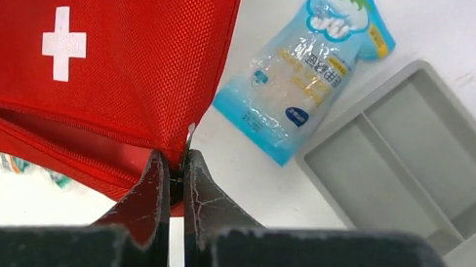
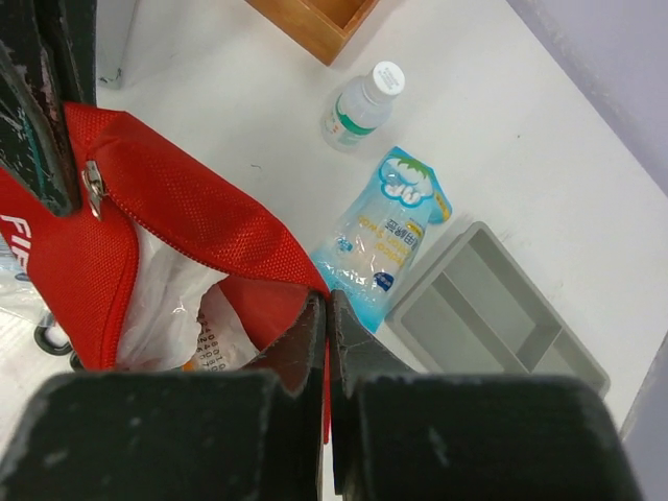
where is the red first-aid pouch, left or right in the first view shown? left
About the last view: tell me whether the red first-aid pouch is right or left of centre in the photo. left
